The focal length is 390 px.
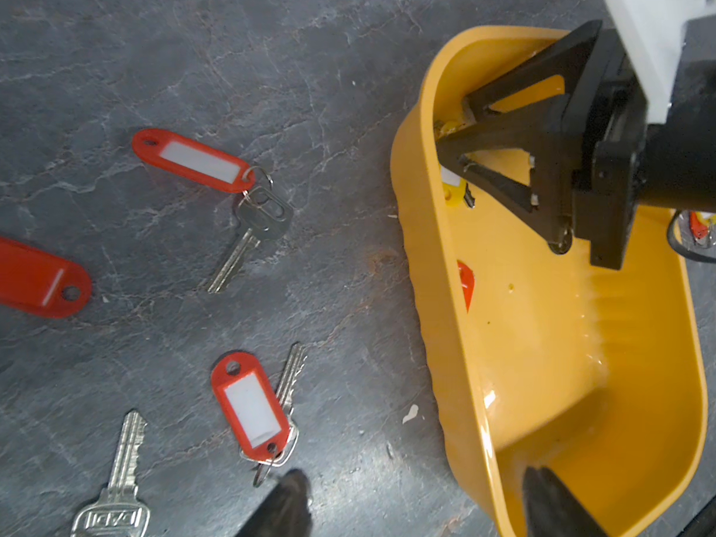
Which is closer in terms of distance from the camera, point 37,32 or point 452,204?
point 37,32

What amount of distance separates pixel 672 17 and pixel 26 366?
25.8 cm

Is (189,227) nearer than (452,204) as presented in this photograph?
Yes

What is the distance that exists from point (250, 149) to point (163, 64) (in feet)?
0.160

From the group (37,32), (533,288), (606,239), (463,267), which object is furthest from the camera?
(533,288)

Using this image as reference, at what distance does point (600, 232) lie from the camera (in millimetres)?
154

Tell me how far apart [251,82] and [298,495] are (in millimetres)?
179

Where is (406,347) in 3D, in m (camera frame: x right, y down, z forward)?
(0.028, 0.042, 0.222)

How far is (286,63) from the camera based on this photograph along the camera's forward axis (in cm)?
20.9

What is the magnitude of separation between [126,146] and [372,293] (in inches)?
5.03

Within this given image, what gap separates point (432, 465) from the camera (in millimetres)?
223

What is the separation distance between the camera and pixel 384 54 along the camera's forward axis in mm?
227

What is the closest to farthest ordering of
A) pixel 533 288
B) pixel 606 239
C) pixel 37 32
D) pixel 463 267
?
pixel 606 239, pixel 37 32, pixel 463 267, pixel 533 288

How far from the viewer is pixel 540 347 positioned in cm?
25.0

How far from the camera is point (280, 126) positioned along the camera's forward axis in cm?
20.6

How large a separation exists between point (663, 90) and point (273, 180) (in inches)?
6.67

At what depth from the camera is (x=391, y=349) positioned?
0.219m

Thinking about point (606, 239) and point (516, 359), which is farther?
point (516, 359)

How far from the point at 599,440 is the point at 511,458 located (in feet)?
0.230

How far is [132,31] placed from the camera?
18.8cm

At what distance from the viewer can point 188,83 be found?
0.638ft

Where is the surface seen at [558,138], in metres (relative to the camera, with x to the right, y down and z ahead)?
(0.079, -0.048, 0.144)

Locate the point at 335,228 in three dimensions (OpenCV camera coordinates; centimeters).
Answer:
(-1.1, -2.0, 21.2)
